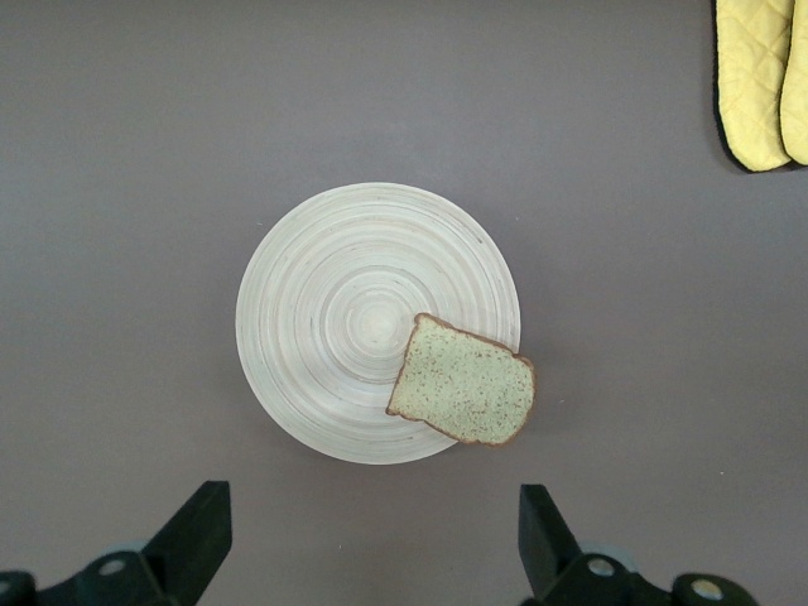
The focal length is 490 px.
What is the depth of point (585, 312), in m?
0.55
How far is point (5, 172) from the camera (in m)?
0.53
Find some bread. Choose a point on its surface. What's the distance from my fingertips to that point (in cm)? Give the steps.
Where the fingertips would meet: at (377, 493), depth ≈ 16.4 cm
Bread: at (463, 383), depth ≈ 50.8 cm
Forward = object depth − fingertip depth = 50.8 − 16.4 = 34.4 cm
Right of the fingertips ≈ 6.8 cm
Down from the fingertips ≈ 1.5 cm
Distance = √(forward² + right² + down²) = √(34.4² + 6.8² + 1.5²) = 35.1 cm
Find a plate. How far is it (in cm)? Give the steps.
Pixel: (342, 317)
Edges: (294, 436), (451, 203)
Apparent size = √((451 − 294)² + (436 − 203)²) = 281 px
Actual size ≈ 30.5 cm
Depth = focal length × actual size / apparent size = 490 × 30.5 / 281 = 53.2 cm
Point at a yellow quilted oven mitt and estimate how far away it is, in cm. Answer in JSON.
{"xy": [758, 82], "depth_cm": 49.8}
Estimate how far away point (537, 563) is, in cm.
12.9
